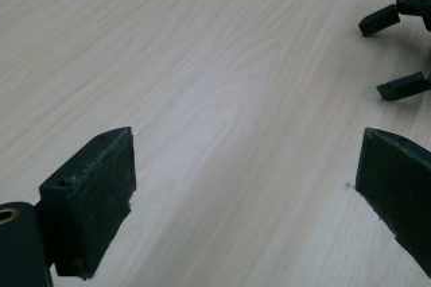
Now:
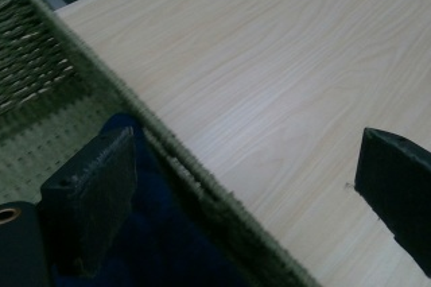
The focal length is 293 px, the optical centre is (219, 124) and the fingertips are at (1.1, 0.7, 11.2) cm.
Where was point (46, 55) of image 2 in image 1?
out of view
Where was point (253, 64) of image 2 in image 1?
[106, 92]
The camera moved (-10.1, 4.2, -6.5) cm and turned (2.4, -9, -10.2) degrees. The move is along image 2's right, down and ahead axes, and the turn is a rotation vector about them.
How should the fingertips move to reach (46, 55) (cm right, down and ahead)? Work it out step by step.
Same point in image 1: out of view, so can't triangulate
Estimated depth ≈ 29.2 cm
Right of the camera ≈ -17.4 cm
Down from the camera ≈ -6.9 cm
From the fingertips = (right, down, depth) - fingertips = (-17.4, -6.9, 29.2) - (1.1, 0.7, 11.2) = (-18.5, -7.6, 18.0) cm
Between the fingers? no
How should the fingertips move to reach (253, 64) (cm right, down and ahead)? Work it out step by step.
Same point in image 1: (106, 92)
Lens distortion: small
Without the rotation = (106, 92) rotated by (-2.4, 9, 10.2) degrees = (162, 91)
Disparity in x = 162 - 253 = -91 px
Pixels from centre = 162 - 219 = -57 px
Depth = (focal length × move right - pixels from centre × move ahead) / disparity = (293 × (-10.1) - (-57) × (-6.5)) / (-91) = (-2959.3 - 370.5) / (-91) = -3329.8 / (-91) = 36.6 cm
Right of the camera = (x - centre x) × depth / focal length = (253 - 219) × 36.6 / 293 = 4.2 cm
Down from the camera = (y - centre y) × depth / focal length = (64 - 124) × 36.6 / 293 = -7.5 cm
From the fingertips = (right, down, depth) - fingertips = (4.2, -7.5, 36.6) - (1.1, 0.7, 11.2) = (3.1, -8.2, 25.4) cm
Between the fingers? no
